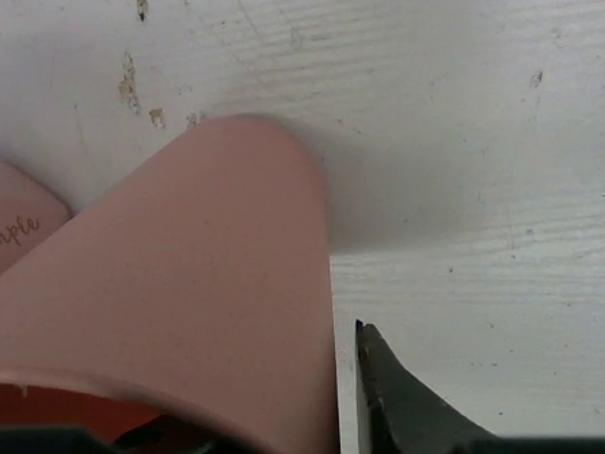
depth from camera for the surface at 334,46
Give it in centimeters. ~18.1 cm.
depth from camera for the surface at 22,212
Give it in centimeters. ~20.2 cm.
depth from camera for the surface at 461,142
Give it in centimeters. ~18.0 cm.
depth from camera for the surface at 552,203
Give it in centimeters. ~17.7 cm.
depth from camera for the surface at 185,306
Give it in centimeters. ~8.5 cm.
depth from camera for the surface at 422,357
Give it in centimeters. ~21.1 cm.
